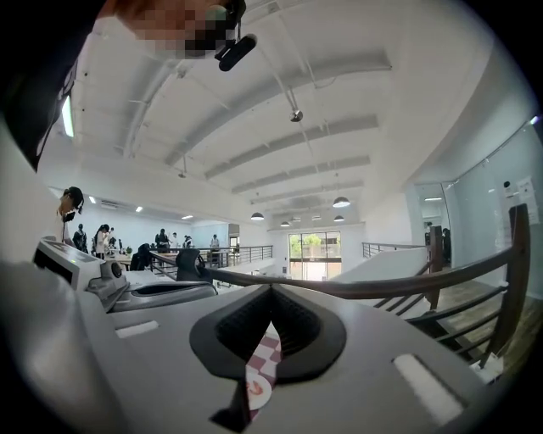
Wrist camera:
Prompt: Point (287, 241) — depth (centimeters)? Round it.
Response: 571 centimeters.

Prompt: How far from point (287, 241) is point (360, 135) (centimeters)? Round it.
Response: 469 centimeters.

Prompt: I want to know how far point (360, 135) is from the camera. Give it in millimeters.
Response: 2369 millimeters.

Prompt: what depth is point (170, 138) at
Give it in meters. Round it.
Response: 2.21 meters.

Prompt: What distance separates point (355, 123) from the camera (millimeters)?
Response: 2164 millimeters.

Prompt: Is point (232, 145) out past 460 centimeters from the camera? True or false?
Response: False.

